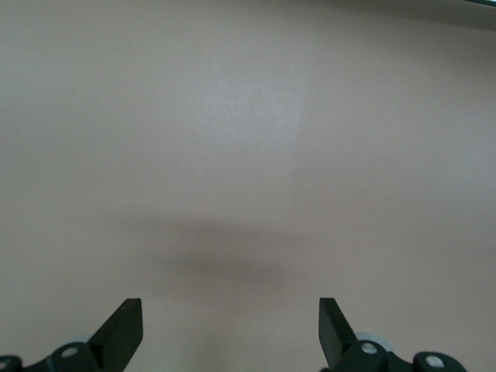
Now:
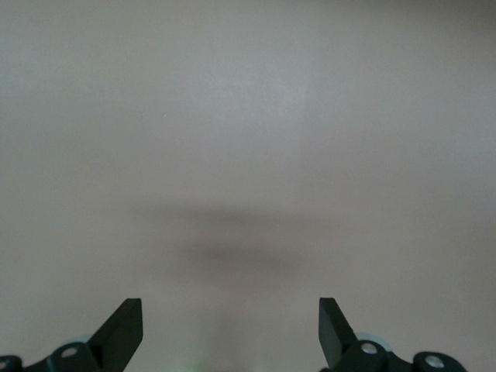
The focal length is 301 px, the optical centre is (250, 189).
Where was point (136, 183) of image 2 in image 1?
[129, 196]
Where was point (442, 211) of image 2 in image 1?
[422, 234]
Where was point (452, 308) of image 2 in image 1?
[430, 327]
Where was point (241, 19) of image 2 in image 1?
[240, 44]
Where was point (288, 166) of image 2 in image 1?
[279, 185]
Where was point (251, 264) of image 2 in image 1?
[239, 280]
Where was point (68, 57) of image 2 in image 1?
[68, 70]
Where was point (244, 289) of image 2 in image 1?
[232, 305]
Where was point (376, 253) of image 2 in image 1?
[360, 272]
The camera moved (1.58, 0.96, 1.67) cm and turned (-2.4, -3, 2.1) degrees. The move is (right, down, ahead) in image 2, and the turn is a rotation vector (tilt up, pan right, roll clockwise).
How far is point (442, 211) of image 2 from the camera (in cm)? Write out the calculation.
Match in image 1: (422, 234)
Lens distortion: small
Corrected for the turn = (422, 234) rotated by (2.4, 3, -2.1) degrees = (444, 216)
Shift in y = 216 - 211 = 5 px, too small to triangulate
Depth by eye ≈ 61.4 cm
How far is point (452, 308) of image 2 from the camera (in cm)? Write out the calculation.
Match in image 1: (430, 327)
Lens distortion: small
Corrected for the turn = (430, 327) rotated by (2.4, 3, -2.1) degrees = (453, 309)
Shift in x = 453 - 452 = 1 px, too small to triangulate
Depth by eye ≈ 64.9 cm
